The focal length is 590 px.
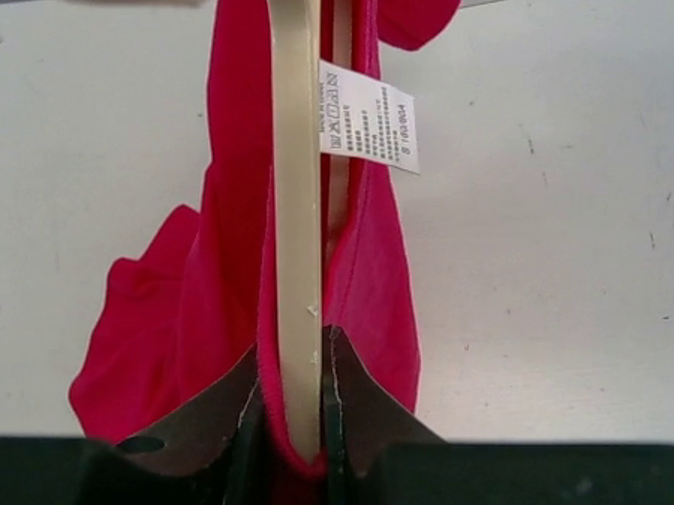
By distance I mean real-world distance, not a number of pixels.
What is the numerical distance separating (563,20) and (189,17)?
15.29 inches

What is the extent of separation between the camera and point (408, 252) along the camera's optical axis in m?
0.53

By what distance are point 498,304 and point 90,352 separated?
1.174 ft

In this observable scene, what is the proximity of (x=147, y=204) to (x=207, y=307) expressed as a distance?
182 millimetres

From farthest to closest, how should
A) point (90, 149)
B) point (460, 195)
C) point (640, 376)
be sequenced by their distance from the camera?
point (90, 149), point (460, 195), point (640, 376)

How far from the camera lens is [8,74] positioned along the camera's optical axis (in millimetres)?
628

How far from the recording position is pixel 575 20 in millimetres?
594

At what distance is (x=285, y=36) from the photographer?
0.10 meters

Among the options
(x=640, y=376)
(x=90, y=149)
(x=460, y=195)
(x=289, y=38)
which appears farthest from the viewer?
(x=90, y=149)

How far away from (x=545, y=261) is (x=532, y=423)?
0.14 meters

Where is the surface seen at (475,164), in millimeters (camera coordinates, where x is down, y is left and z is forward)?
(-82, -128, 548)

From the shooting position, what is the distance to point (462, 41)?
596 millimetres

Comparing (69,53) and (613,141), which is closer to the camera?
(613,141)

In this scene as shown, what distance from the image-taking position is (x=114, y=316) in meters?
0.52

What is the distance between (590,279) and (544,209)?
74mm

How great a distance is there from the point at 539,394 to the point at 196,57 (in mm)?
467

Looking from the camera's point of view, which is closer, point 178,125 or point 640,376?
point 640,376

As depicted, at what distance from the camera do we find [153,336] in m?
0.50

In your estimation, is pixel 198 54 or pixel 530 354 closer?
pixel 530 354

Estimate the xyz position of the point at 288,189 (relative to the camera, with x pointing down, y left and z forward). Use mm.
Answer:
(-11, 9, 105)

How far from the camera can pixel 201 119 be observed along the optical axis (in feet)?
1.93

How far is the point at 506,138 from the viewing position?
555 millimetres

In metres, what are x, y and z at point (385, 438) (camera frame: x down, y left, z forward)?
(0.025, -0.007, 0.078)
